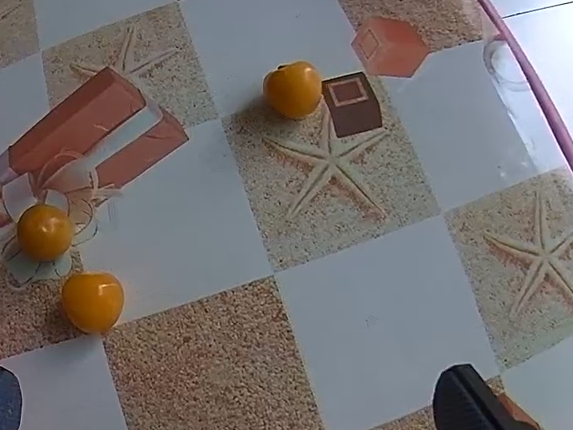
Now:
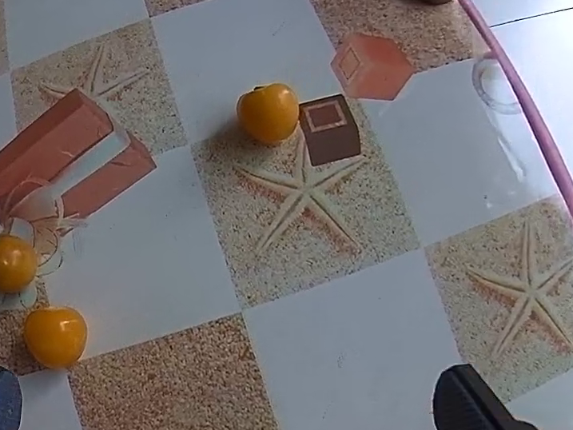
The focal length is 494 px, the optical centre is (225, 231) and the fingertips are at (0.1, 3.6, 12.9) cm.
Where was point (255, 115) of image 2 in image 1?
[280, 92]
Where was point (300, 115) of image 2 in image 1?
[324, 91]
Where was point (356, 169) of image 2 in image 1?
[379, 140]
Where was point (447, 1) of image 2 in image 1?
out of view
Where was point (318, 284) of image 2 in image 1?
[346, 248]
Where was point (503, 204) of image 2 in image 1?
[515, 173]
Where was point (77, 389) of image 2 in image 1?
[113, 355]
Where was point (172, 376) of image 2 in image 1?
[207, 338]
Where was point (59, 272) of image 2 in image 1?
[94, 241]
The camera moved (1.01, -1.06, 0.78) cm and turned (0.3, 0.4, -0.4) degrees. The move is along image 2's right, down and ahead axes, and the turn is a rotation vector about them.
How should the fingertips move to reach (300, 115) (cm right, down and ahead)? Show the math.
In image 1: (324, 91)
Lens distortion: too large to triangulate
Depth by eye ≈ 17.5 cm
Right of the camera ≈ 2.8 cm
Down from the camera ≈ -4.2 cm
From the fingertips = (right, down, depth) - fingertips = (2.8, -4.2, 17.5) - (0.1, 3.6, 12.9) = (2.7, -7.8, 4.6) cm
Between the fingers? no
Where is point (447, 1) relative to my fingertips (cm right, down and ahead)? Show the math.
In image 1: out of view, so can't triangulate
Depth by eye ≈ 17.9 cm
Right of the camera ≈ 9.5 cm
Down from the camera ≈ -9.8 cm
From the fingertips = (right, down, depth) - fingertips = (9.5, -9.8, 17.9) - (0.1, 3.6, 12.9) = (9.4, -13.4, 5.0) cm
Between the fingers? no
